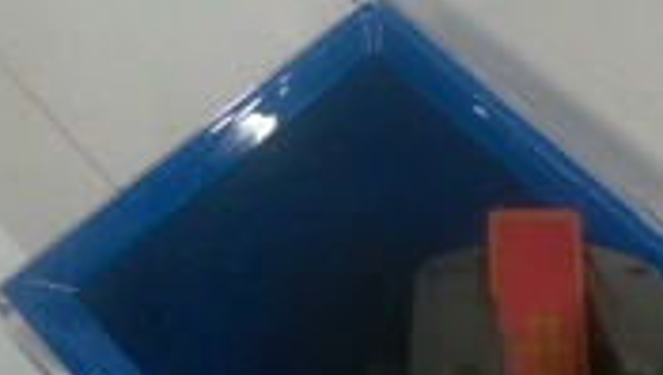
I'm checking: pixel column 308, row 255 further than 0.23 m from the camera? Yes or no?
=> no
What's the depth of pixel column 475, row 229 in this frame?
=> 0.134 m
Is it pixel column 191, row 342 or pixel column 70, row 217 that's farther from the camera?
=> pixel column 70, row 217
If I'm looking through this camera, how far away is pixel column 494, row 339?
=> 0.083 m
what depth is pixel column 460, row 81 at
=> 0.144 m
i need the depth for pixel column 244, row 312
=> 0.132 m
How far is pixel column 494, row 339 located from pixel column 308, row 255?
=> 0.057 m
